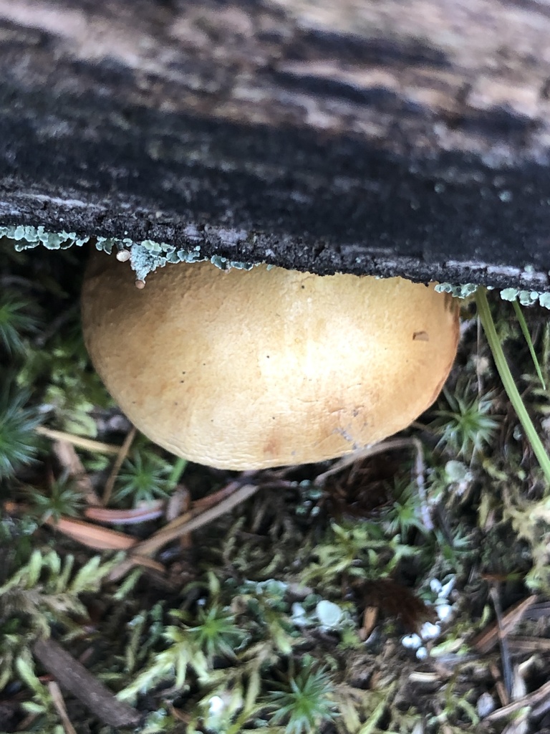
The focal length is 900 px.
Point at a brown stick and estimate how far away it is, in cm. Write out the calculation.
Pixel: (84, 684)
Endpoints: (34, 643), (134, 725)
Size in the image = sqrt((134 - 34)^2 + (725 - 643)^2) = 129 px
Physical size: about 2.6 cm
Depth = focal length * physical size / size in the image = 900 * 2.6 / 129 = 18.1 cm
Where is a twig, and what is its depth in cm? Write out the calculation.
Pixel: (183, 527)
Endpoints: (109, 577), (256, 484)
Size in the image = sqrt((256 - 109)^2 + (577 - 484)^2) = 174 px
Physical size: about 3.8 cm
Depth = focal length * physical size / size in the image = 900 * 3.8 / 174 = 19.7 cm
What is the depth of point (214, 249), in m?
0.12
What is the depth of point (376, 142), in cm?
11.4
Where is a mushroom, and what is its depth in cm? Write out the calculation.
Pixel: (267, 359)
Endpoints: (88, 347), (449, 368)
Size in the image = sqrt((449 - 88)^2 + (368 - 347)^2) = 362 px
Physical size: about 6.4 cm
Depth = focal length * physical size / size in the image = 900 * 6.4 / 362 = 15.9 cm
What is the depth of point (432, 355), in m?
0.17
